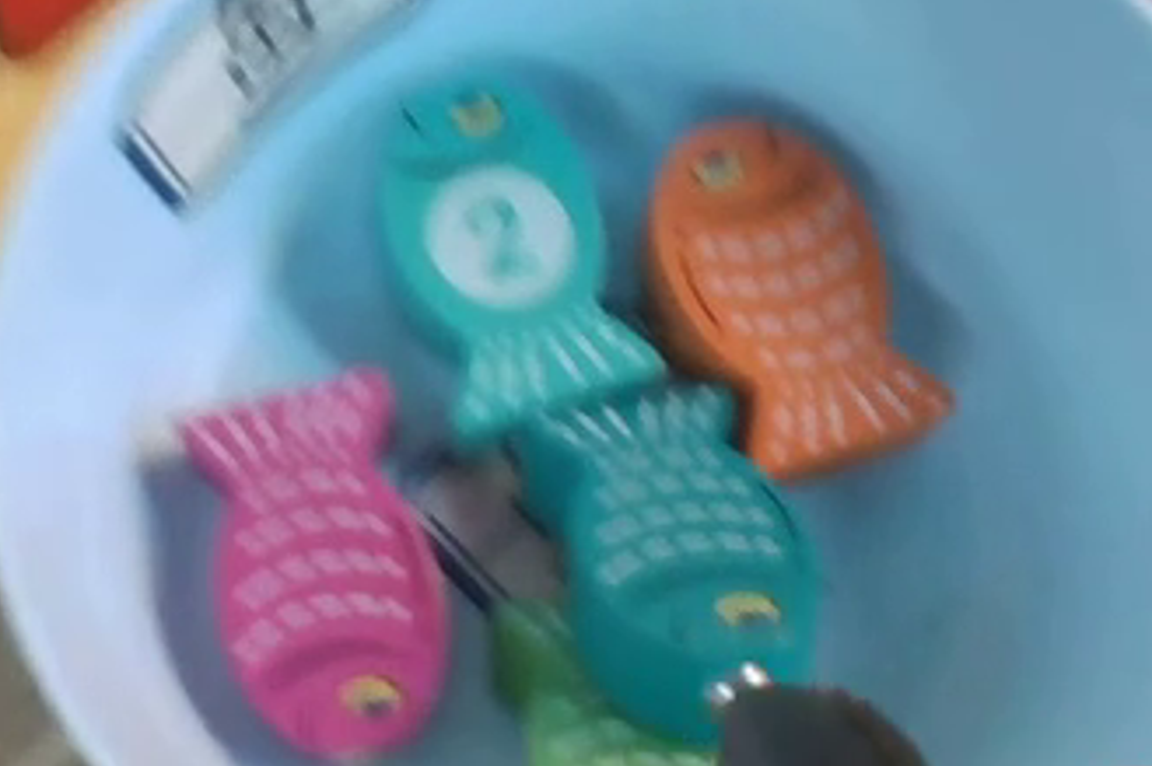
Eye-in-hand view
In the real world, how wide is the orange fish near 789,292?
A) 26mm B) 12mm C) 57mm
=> A
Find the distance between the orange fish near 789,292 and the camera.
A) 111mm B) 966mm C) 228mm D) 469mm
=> C
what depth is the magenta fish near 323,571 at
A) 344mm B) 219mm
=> B
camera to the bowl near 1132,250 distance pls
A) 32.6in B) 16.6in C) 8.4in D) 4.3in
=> C
